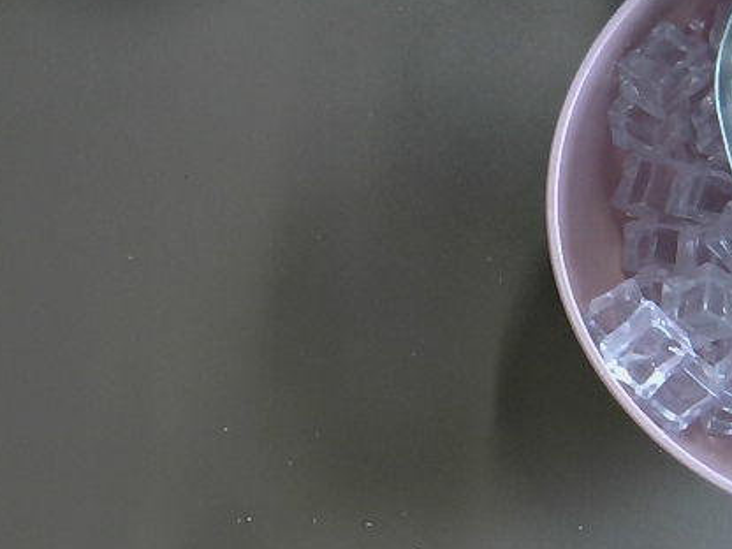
[request] What depth would a depth sensor at the camera report for the spot at <669, 7>? Measure in mm. Leave out the unit.
[reply] 285
[request] Depth reading at the spot at <219, 20>? Measure in mm. Leave out the unit.
[reply] 389
[request] Not the pixel distance, the real one: how far is the spot at <308, 166> from the spot at <613, 430>? Measure in mm. Leave out the unit.
[reply] 177
[request] From where this photo was taken, how far away is the spot at <287, 138>? Measure in mm. Leave out the unit.
[reply] 376
[request] If I'm looking through this camera, how far away is the spot at <613, 430>? Measure in mm. Leave out the unit.
[reply] 339
[request] I need to know which of the spot at <715, 477> and the spot at <671, 206> is farther from the camera.
[reply] spot at <671, 206>
[request] What's the distance to the spot at <308, 166> from the camera position? Measure in mm. Leave out the unit.
[reply] 373
